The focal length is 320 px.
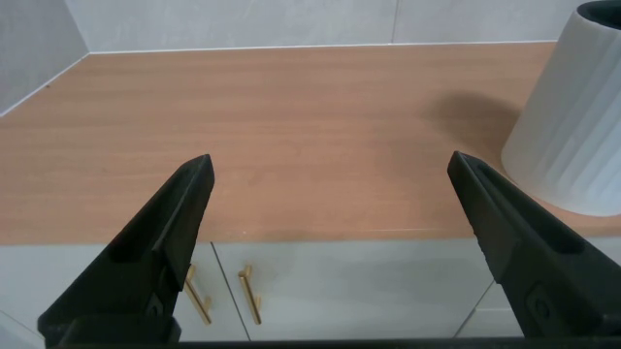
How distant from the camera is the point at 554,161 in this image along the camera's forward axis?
367 mm

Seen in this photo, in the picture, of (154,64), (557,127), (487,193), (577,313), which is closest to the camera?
(577,313)

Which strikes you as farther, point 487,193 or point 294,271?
point 294,271

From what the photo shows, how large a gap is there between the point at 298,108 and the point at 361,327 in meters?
0.42

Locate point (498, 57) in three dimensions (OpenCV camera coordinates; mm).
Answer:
(449, -286, 746)

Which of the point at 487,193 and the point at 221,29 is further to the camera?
the point at 221,29

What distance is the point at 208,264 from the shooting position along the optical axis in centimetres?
39.9

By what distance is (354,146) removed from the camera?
0.48 meters

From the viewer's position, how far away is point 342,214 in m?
0.38

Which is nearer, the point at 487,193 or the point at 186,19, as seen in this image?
the point at 487,193

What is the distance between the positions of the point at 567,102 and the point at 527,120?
0.198ft

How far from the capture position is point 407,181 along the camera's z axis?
0.42 m

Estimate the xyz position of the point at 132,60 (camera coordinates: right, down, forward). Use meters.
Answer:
(-0.425, -0.282, 0.754)

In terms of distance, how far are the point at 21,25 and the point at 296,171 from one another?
0.64 m

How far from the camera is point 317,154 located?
18.28 inches

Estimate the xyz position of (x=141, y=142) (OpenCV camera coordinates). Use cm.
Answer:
(-26.5, -5.7, 49.7)

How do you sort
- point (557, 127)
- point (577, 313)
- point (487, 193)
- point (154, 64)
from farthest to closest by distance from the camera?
point (154, 64)
point (557, 127)
point (487, 193)
point (577, 313)

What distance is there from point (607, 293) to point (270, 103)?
21.95 inches

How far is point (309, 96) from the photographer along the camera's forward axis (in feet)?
1.97

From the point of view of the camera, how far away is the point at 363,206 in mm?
387

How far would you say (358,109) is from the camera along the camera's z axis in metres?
0.56

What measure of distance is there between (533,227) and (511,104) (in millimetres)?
593

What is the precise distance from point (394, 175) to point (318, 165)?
0.343 feet
